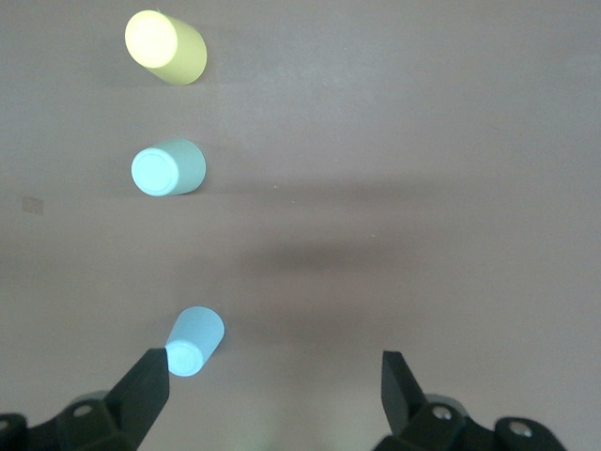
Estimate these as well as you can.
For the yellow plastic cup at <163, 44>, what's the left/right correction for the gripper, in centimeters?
13.6 centimeters to the left.
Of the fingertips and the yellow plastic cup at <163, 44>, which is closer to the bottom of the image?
The fingertips.
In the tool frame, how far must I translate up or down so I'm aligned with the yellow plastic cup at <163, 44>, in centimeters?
22.8 centimeters up.
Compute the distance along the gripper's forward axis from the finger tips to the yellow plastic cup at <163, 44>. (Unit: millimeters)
253 millimeters.
